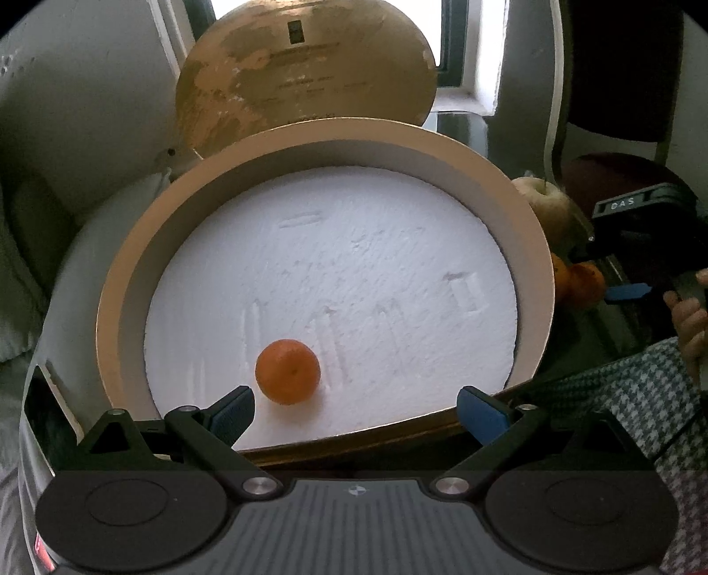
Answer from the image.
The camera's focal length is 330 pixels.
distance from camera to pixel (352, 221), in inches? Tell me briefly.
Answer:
Around 12.6 inches.
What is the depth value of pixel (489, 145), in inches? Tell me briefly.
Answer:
The depth is 17.7 inches.
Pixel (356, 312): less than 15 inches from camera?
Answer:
yes
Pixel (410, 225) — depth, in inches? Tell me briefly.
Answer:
12.3 inches.
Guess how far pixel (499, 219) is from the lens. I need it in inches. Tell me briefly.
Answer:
I'd say 10.6 inches.
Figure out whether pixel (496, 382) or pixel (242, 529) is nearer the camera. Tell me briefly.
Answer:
Pixel (242, 529) is nearer.
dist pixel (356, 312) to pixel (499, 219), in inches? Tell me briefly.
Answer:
About 6.0 inches apart.
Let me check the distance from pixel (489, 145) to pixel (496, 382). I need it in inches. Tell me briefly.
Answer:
Looks like 15.8 inches.
